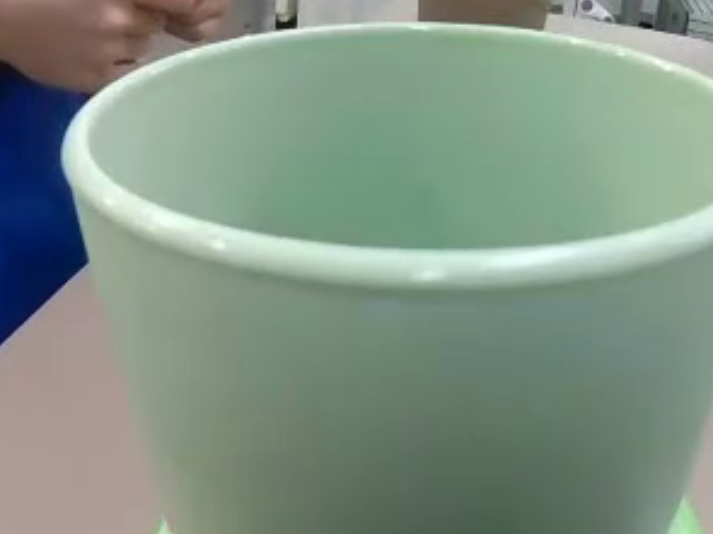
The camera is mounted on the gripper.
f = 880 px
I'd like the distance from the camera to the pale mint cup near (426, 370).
roughly 6.6 cm
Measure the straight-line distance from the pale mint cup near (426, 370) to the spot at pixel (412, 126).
roughly 6.4 cm
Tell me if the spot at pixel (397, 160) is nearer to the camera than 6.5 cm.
no
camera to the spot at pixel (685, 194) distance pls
roughly 10.1 cm
